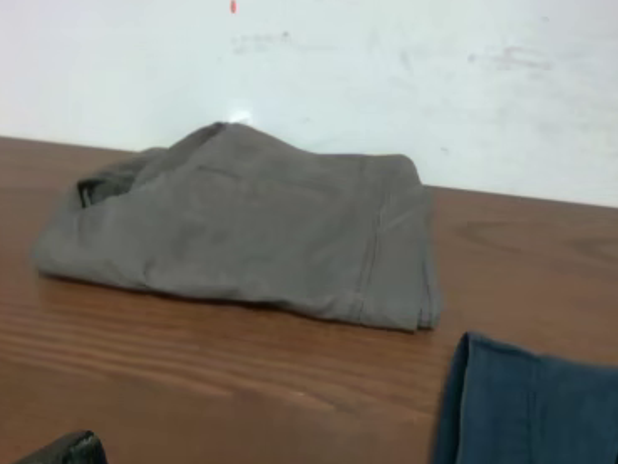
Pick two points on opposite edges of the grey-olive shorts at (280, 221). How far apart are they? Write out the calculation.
True span ≈ 28.9 cm
Edges: (70, 189), (431, 245)
Apparent span = √((431 − 70)² + (245 − 189)²) = 365 px
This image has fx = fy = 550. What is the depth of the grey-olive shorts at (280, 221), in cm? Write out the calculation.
Depth = focal length × true span ÷ apparent span = 550 × 28.9 ÷ 365 = 43.5 cm
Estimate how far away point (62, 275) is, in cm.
38.6
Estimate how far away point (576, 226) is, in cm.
55.0
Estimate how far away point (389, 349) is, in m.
0.373
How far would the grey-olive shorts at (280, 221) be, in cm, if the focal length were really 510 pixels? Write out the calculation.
Depth = focal length × true span ÷ apparent span = 510 × 28.9 ÷ 365 = 40.4 cm
